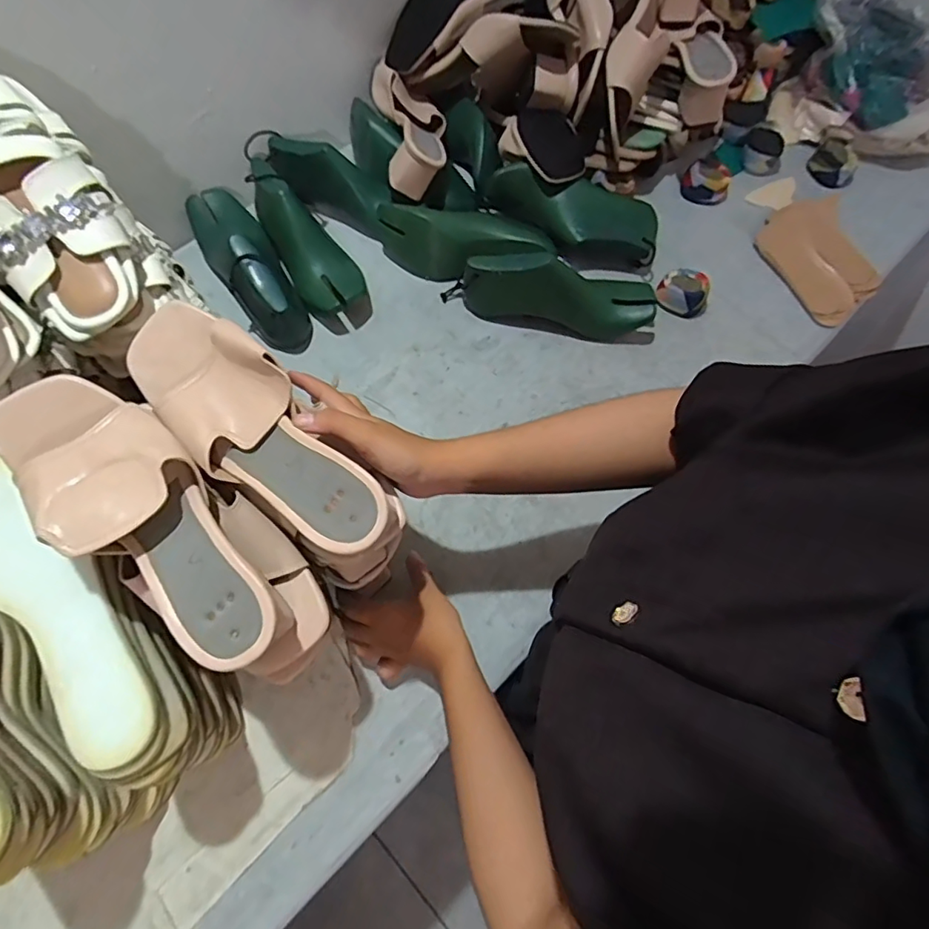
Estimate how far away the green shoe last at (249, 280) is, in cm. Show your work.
Edges: (200, 191), (305, 350)
Physical span ≈ 23.5 cm
Apparent span = √((305 − 200)² + (350 − 191)²) = 191 px
Focal length ≈ 550 px
Depth = focal length × physical span / apparent span = 550 × 23.5 / 191 = 67.7 cm
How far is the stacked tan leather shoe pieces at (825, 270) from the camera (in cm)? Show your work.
Edges: (773, 212), (855, 312)
Physical span ≈ 17.7 cm
Apparent span = √((855 − 773)² + (312 − 212)²) = 129 px
Depth = focal length × physical span / apparent span = 550 × 17.7 / 129 = 75.5 cm
